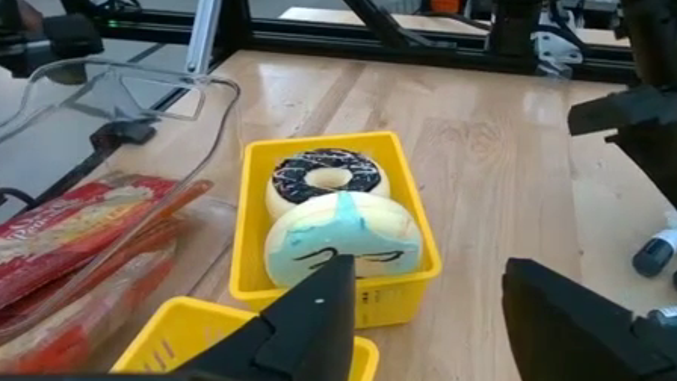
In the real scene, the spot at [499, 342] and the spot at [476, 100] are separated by 302 mm, point to point.
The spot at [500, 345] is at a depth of 275 mm.
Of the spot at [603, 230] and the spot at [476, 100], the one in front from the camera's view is the spot at [603, 230].
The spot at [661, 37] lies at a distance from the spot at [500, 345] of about 220 mm.
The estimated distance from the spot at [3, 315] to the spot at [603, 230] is 376 mm.
